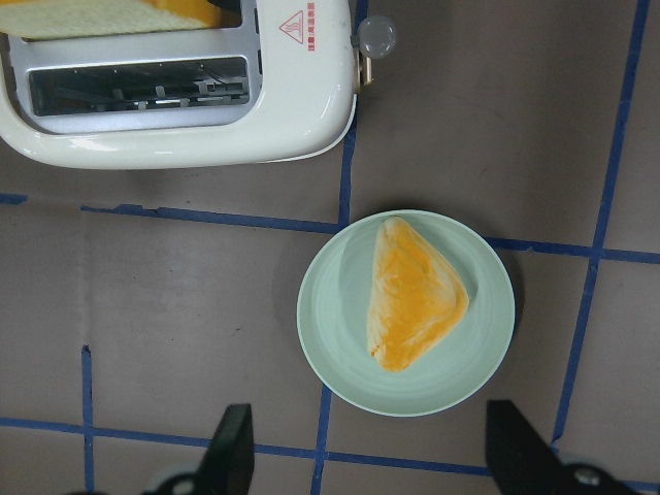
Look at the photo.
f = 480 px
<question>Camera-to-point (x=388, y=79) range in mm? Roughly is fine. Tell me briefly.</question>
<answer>About 421 mm from the camera.</answer>
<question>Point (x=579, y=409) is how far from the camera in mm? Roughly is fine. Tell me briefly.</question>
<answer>That's 475 mm.</answer>
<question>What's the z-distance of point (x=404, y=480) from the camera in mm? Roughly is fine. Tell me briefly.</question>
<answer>I'd estimate 497 mm.</answer>
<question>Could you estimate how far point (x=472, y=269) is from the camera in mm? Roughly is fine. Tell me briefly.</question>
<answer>Roughly 443 mm.</answer>
